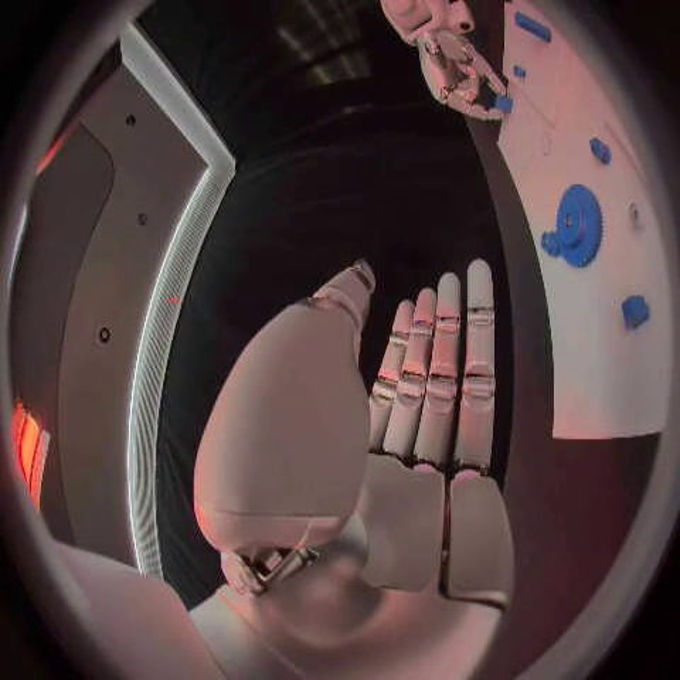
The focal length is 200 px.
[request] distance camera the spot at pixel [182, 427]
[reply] Close to 26.8 inches.
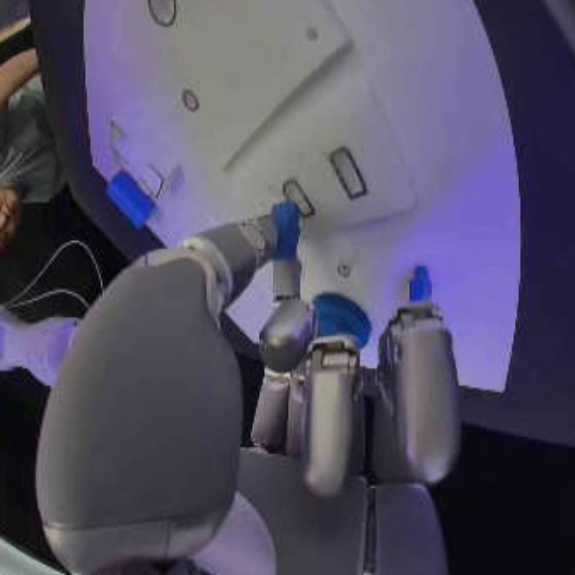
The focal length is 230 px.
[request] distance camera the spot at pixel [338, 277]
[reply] Close to 7.3 inches.
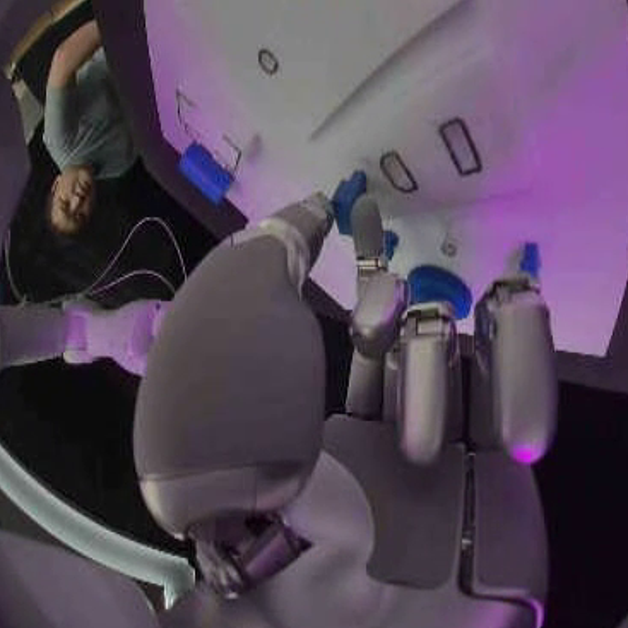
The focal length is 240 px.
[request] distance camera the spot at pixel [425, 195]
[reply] Close to 4.3 inches.
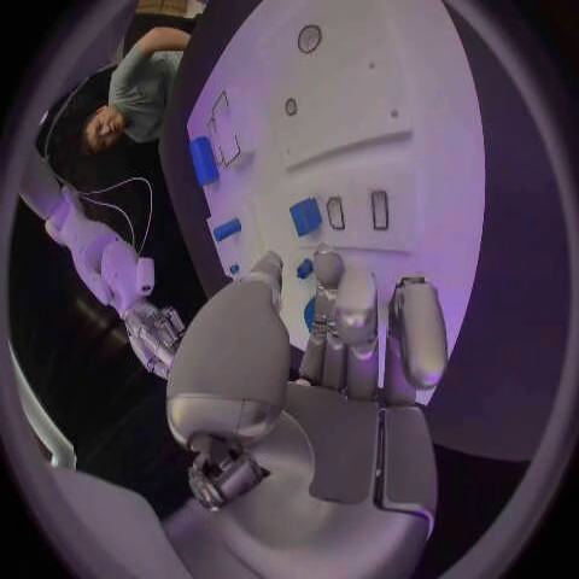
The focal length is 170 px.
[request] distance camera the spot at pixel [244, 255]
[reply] Close to 10.4 inches.
